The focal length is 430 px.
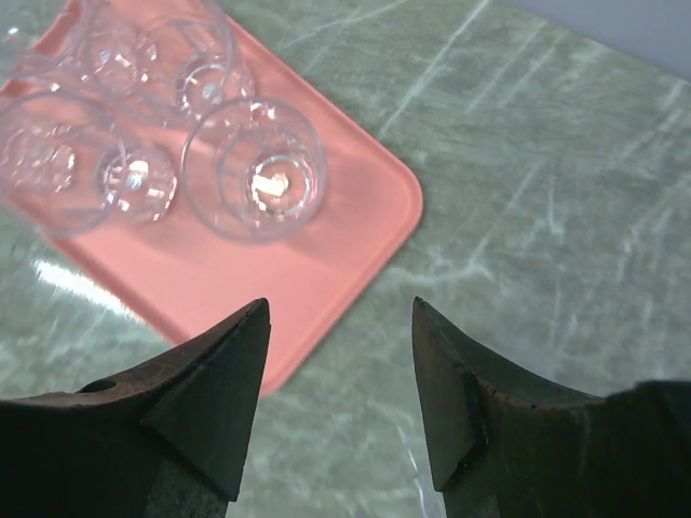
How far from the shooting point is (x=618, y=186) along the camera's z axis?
32.7 cm

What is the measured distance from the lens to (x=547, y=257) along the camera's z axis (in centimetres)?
33.2

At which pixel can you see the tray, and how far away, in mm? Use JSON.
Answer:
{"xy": [312, 270], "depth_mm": 332}

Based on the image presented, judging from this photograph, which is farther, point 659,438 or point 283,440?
point 283,440

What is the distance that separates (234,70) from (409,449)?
1.079 ft

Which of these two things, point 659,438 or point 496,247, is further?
point 496,247

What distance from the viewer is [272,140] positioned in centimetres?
32.5

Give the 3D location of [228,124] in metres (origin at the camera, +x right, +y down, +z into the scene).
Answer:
(-0.096, -0.102, 0.325)

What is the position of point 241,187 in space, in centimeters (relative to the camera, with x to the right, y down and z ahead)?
(-8.7, -5.4, 32.8)

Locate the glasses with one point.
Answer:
(253, 166)

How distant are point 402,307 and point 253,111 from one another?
190 millimetres

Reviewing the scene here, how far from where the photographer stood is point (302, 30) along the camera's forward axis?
323 mm

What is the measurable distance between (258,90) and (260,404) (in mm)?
248

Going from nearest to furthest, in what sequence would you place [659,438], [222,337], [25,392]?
[659,438] → [222,337] → [25,392]

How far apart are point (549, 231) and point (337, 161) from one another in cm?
17.4

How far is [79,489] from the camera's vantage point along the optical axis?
53mm

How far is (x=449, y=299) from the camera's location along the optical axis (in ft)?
1.099

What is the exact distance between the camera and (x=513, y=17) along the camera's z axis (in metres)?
0.320

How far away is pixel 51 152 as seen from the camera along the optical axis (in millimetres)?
329
